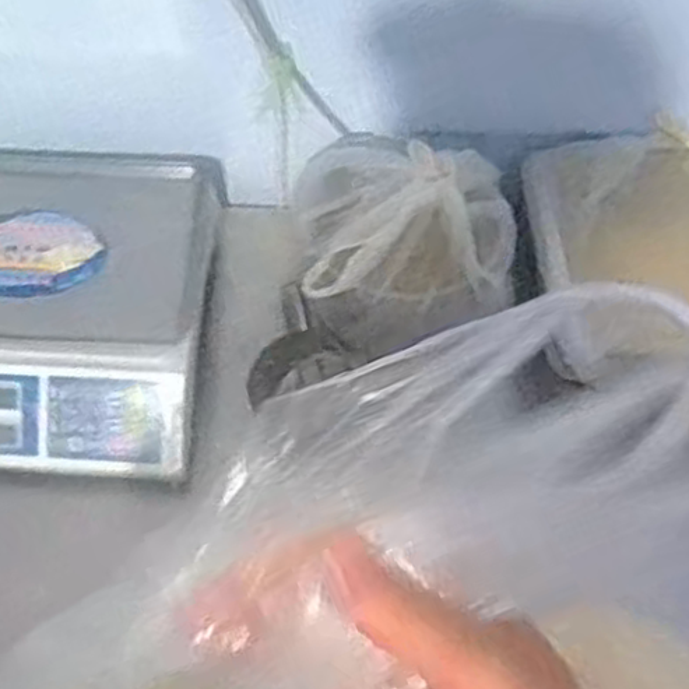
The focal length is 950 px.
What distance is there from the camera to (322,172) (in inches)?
41.11

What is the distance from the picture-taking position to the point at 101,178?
100.9 cm

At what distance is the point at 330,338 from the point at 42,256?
29.8 centimetres

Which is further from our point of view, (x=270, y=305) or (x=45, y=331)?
(x=270, y=305)

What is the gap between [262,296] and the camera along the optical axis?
44.16 inches

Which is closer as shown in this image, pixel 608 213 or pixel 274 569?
pixel 274 569

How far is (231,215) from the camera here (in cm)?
110.8

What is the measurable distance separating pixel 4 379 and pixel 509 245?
51.3 cm

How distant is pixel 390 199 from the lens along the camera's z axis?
34.20 inches

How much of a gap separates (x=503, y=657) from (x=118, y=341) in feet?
2.10

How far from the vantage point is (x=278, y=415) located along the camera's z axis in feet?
0.94

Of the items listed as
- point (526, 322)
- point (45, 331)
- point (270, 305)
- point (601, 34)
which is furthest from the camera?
point (270, 305)

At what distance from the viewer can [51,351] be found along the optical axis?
894mm

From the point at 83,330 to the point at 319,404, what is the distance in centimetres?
65.2

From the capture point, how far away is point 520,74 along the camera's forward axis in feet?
3.52

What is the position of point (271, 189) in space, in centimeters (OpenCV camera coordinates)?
(-8.5, -17.9, 110.7)

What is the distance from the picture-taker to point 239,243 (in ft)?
3.64

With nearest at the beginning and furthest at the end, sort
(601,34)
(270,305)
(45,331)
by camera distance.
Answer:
(45,331), (601,34), (270,305)

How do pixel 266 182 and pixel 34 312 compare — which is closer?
pixel 34 312

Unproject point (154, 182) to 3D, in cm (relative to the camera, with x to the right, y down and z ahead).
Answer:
(-19.8, -16.9, 98.7)

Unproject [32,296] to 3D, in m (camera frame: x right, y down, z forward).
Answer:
(-0.305, -0.047, 0.917)

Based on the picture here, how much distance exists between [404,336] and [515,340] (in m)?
0.62

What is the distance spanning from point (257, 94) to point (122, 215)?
7.63 inches
